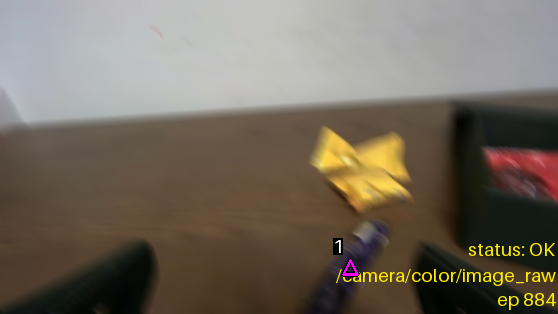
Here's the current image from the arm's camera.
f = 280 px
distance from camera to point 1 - 233 mm.
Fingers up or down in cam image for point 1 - Down.
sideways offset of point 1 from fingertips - Right: 58 mm.
